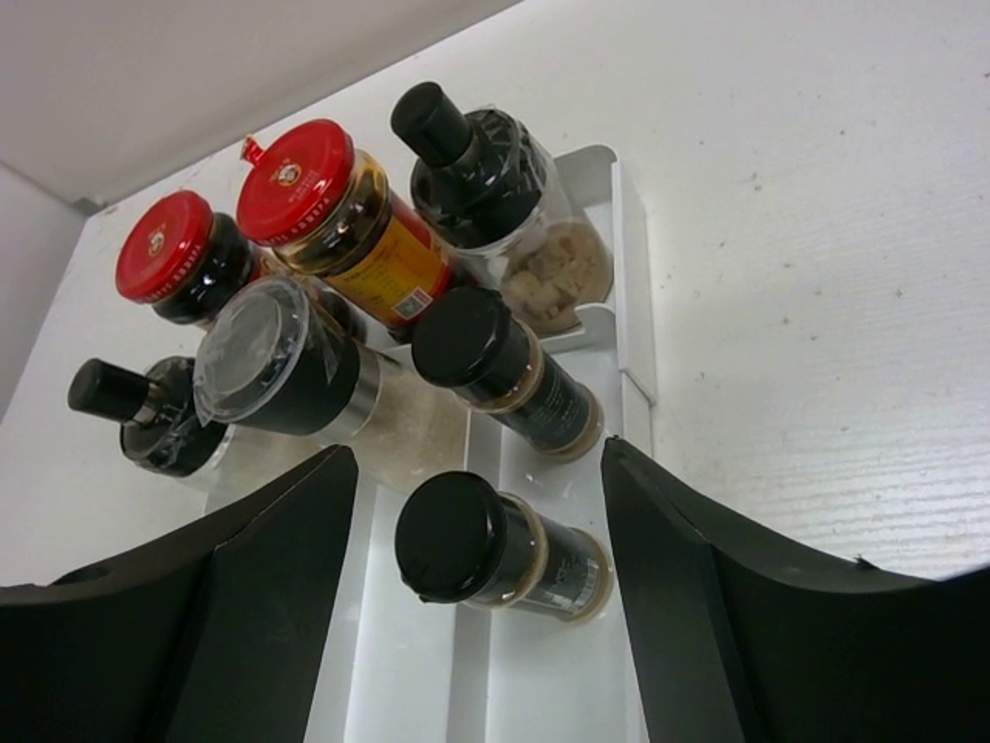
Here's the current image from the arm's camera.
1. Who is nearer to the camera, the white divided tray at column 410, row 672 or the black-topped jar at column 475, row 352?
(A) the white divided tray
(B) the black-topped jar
B
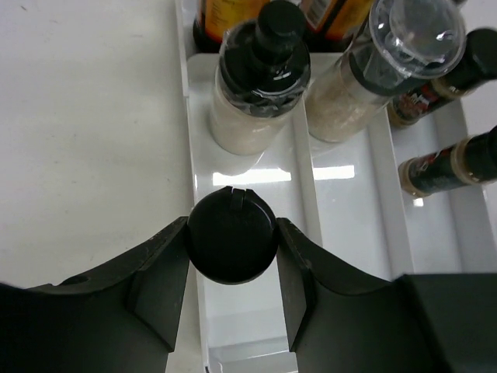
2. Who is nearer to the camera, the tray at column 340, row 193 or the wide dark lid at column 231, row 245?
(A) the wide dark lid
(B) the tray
A
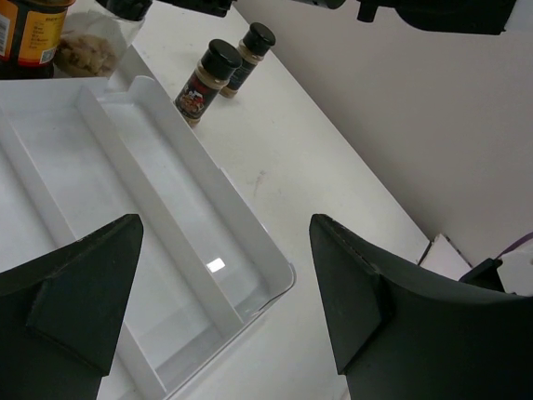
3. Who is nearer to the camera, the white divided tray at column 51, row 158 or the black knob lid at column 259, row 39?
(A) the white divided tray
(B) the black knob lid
A
